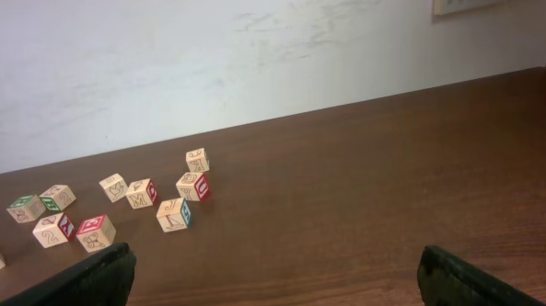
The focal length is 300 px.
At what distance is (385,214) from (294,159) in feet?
0.57

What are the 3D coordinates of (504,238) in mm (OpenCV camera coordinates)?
(218, 81, 279)

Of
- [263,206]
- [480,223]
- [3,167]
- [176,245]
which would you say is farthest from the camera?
[3,167]

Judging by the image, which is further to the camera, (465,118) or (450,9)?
(450,9)

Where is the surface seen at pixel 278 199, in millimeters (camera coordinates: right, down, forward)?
(8, 62, 395)

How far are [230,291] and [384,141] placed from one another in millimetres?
319

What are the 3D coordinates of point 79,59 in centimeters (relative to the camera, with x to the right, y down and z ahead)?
(-35.9, -17.5, 55.0)

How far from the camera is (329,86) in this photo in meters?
0.60

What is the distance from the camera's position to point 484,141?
418 mm

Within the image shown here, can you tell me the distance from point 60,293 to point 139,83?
1.908 ft

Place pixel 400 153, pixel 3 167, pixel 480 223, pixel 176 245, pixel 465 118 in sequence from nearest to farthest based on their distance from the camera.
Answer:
pixel 480 223 < pixel 176 245 < pixel 400 153 < pixel 465 118 < pixel 3 167

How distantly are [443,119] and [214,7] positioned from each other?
1.430ft

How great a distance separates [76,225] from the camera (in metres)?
0.43

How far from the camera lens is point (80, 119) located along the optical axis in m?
0.61

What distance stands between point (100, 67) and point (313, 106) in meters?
0.42

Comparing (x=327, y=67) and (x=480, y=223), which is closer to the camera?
(x=480, y=223)

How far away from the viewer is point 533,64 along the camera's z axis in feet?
1.98

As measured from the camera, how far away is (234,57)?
22.18 inches

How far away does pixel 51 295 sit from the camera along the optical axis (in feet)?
0.20

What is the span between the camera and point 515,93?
20.59 inches

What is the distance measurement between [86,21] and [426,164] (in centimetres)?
60.1

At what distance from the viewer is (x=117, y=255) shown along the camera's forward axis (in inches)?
3.38
